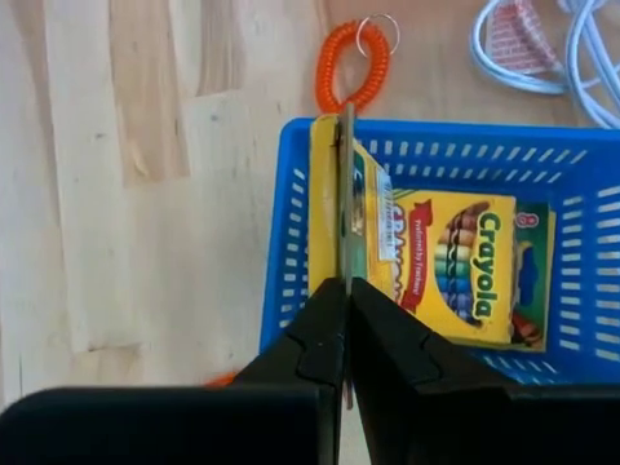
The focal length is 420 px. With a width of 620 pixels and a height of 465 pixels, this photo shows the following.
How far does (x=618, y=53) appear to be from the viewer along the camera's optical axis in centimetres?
21.9

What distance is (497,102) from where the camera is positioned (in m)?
0.23

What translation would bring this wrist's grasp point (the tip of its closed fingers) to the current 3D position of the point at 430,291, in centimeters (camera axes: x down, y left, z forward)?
(1.0, -4.6, 9.3)

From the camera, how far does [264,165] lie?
247 mm

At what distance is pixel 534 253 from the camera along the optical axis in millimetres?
202

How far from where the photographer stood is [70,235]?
25.9cm

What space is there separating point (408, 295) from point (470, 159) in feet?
0.23

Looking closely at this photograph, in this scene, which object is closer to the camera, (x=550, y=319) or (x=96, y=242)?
(x=550, y=319)

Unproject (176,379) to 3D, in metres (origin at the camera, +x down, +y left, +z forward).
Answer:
(0.083, 0.076, 0.240)

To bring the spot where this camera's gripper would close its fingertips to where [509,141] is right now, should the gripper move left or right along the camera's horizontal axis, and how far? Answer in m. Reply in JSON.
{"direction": "right", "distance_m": 0.073}

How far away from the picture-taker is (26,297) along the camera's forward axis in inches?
10.20

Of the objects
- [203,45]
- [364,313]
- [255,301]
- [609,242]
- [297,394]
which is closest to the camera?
[297,394]

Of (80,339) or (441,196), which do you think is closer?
(441,196)

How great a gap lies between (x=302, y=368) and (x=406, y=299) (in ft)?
0.49

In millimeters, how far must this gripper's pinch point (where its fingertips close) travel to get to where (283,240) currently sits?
81

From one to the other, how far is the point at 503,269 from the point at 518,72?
0.327ft

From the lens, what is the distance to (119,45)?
0.27 meters

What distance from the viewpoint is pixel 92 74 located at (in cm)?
27.0

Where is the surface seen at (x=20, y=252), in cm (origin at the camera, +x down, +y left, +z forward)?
(1.3, 18.1, 26.3)

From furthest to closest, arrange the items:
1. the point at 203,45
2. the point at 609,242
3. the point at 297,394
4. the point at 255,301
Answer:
the point at 203,45 → the point at 255,301 → the point at 609,242 → the point at 297,394

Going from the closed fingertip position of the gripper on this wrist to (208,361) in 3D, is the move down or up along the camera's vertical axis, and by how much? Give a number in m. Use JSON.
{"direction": "down", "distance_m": 0.054}

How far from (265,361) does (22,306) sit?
0.848 ft

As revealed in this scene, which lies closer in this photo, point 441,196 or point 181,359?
point 441,196

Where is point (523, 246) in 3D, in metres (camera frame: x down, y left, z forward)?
(0.007, -0.104, 0.204)

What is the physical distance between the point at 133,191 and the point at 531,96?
235mm

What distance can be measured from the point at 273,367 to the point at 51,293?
0.25 metres

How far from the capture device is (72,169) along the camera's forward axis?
26.4cm
